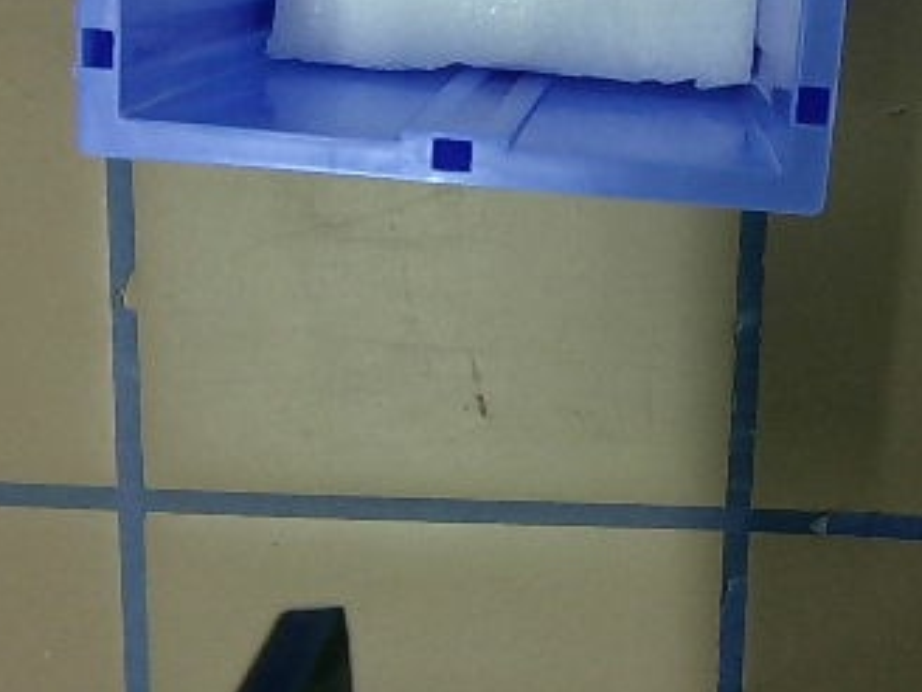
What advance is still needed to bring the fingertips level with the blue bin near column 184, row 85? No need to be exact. The approach depth from the fingertips to the blue bin is about 23 cm.
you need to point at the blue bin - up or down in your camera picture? To point right at the blue bin, the image-frame shift for the gripper is up.
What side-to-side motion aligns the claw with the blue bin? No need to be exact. I need to move sideways to line up with the blue bin, and the move is 15 cm left.
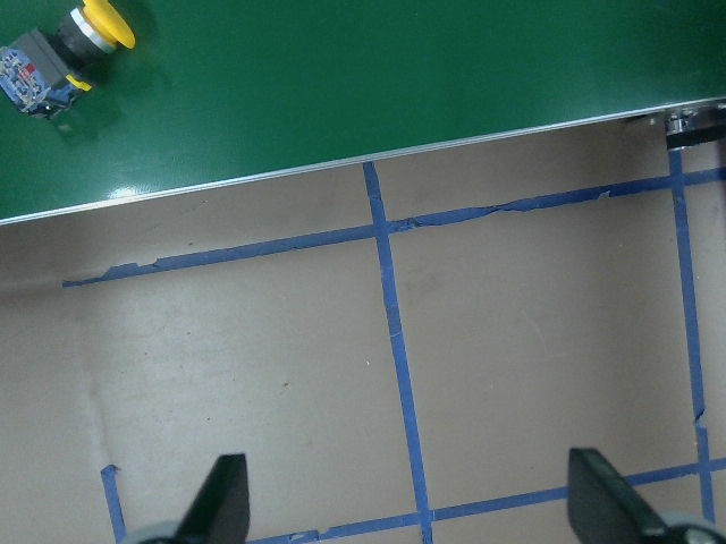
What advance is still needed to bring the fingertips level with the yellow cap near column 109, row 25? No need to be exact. The approach depth from the fingertips to the yellow cap near column 109, row 25 is about 17 cm.
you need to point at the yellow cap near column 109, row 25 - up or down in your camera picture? To point right at the yellow cap near column 109, row 25, the image-frame shift for the gripper is up.
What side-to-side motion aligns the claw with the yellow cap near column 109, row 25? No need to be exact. I need to move sideways to line up with the yellow cap near column 109, row 25, and the move is 16 cm left.
